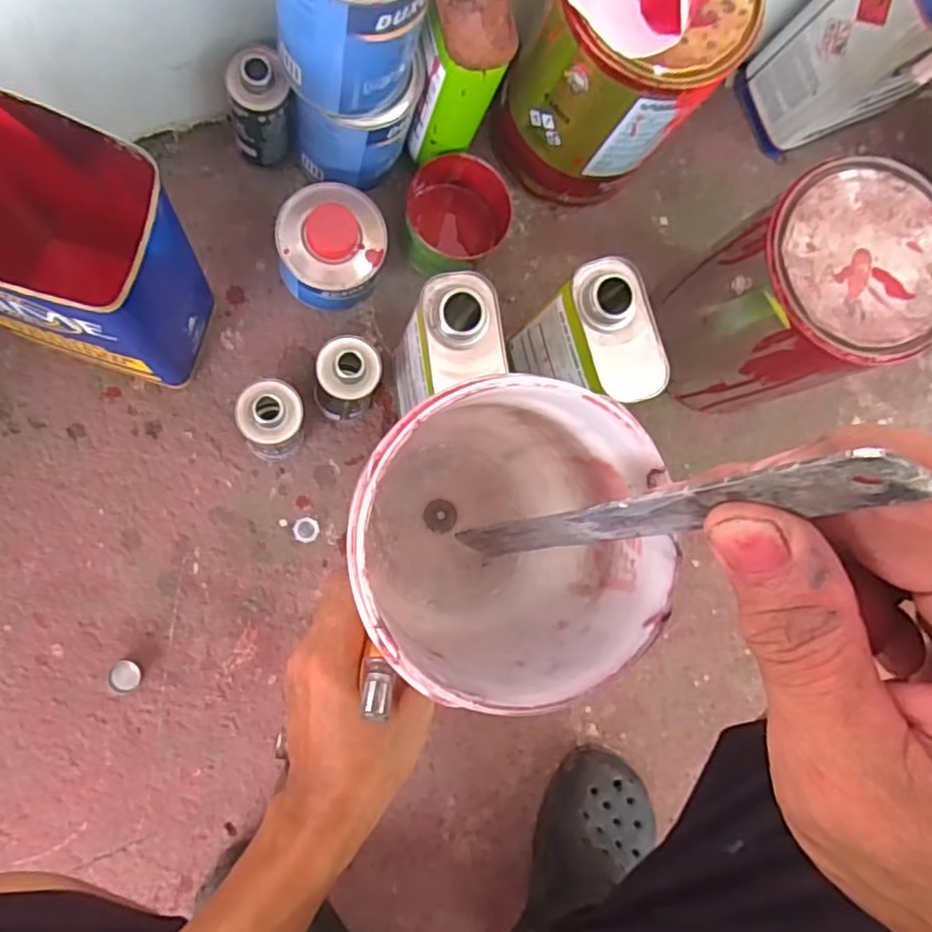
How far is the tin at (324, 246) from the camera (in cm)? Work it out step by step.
Edges: (331, 182), (331, 310)
Physical size ≈ 12.1 cm
Size in pixels = 310 − 182 = 128 px
Focal length ≈ 670 px
Depth = focal length × physical size ÷ size in pixels = 670 × 12.1 ÷ 128 = 63.3 cm
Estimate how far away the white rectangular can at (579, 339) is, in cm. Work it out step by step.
Edges: (508, 353), (666, 353)
Physical size ≈ 13.9 cm
Size in pixels = 666 − 508 = 158 px
Depth = focal length × physical size ÷ size in pixels = 670 × 13.9 ÷ 158 = 58.9 cm
